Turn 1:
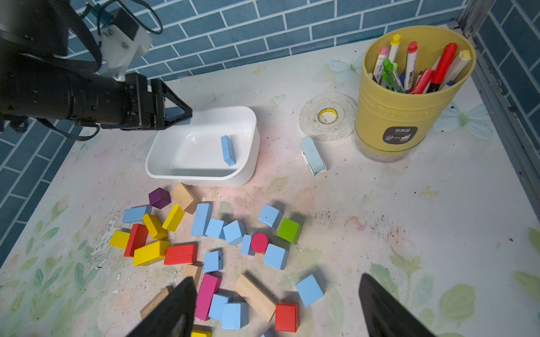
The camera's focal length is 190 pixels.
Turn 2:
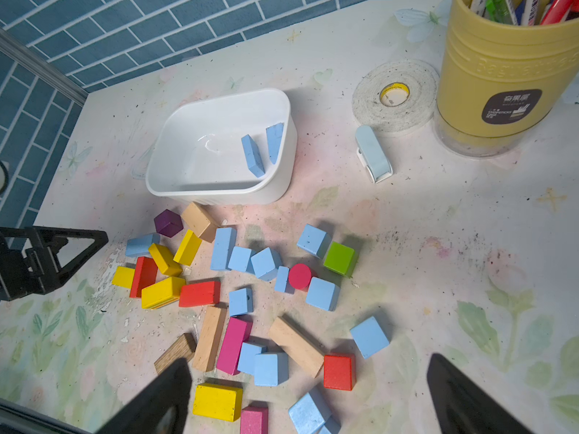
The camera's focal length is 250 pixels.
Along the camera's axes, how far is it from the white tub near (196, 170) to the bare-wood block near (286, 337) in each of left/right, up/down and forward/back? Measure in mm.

182 mm right, 224 mm down and 167 mm back

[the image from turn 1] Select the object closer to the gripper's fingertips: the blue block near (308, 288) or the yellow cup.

the blue block

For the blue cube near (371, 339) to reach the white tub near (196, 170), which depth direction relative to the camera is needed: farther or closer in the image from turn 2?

farther

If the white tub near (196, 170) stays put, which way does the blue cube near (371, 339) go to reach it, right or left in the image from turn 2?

left

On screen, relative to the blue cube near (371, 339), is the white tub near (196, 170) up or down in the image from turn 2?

up

